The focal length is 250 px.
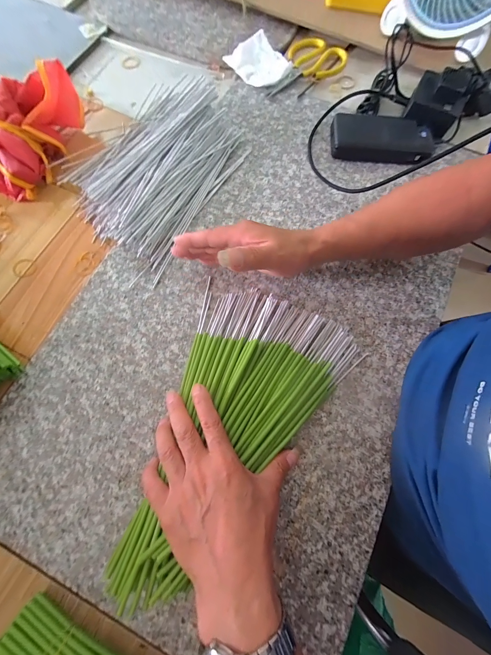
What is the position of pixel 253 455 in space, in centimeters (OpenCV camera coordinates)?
(0.8, 13.4, 26.5)

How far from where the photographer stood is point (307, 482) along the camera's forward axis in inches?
11.30

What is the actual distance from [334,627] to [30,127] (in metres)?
0.724

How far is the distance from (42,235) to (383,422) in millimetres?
541

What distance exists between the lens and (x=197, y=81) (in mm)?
392

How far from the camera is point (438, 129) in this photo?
40.8cm

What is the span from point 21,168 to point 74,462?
404 millimetres

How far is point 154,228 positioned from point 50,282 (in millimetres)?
175

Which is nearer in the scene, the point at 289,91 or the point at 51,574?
the point at 51,574

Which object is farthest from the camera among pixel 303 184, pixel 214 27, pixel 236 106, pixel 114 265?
pixel 214 27

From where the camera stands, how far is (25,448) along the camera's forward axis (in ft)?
0.953

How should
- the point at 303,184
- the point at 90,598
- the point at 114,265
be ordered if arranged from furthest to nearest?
1. the point at 303,184
2. the point at 114,265
3. the point at 90,598

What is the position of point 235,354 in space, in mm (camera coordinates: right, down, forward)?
(-13, 32, 306)

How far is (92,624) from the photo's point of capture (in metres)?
0.251

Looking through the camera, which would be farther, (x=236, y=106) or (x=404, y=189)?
(x=236, y=106)

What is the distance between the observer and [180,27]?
1.625 ft

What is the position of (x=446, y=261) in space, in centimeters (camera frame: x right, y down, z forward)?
(28.8, -9.5, 36.4)

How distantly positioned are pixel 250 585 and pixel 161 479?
0.384ft

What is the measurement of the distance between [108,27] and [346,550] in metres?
0.972

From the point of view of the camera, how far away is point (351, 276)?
357 millimetres

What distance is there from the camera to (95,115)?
0.453m

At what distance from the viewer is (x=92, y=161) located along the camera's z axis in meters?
0.400

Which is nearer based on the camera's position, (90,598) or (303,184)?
(90,598)
